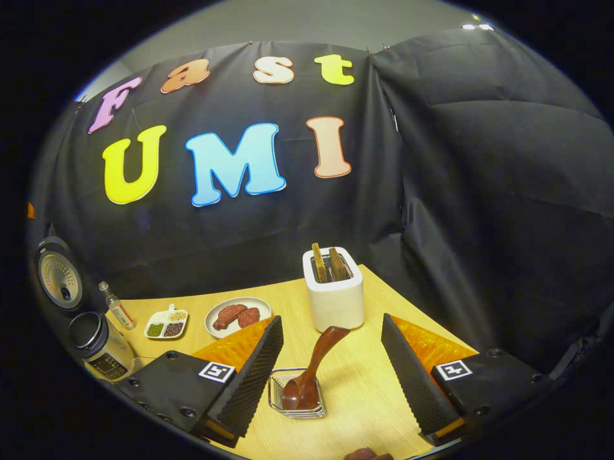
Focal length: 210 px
**What depth would a depth sensor at the camera report for the wooden spoon near column 312, row 370? No need to be exact.**
21 centimetres

**What depth would a depth sensor at the camera report for the white toaster near column 334, row 291? No need to be exact.**
38 centimetres

**Find the distance between the surface at column 295, row 365 and the camera. No need to be exact.**
33 centimetres

**Which is farther away in this picture, the surface at column 412, row 361 or the surface at column 259, row 276?**
the surface at column 259, row 276

**Between the surface at column 430, row 250 and the surface at column 489, row 290, what's closest to the camera?**
the surface at column 489, row 290

**Check whether the distance from the camera to the surface at column 258, row 98 is below 99 centimetres. True or false?**
true

**Estimate the distance that separates the wooden spoon near column 312, row 370 and the white toaster near column 334, row 291. No need to be exact.**
20 centimetres

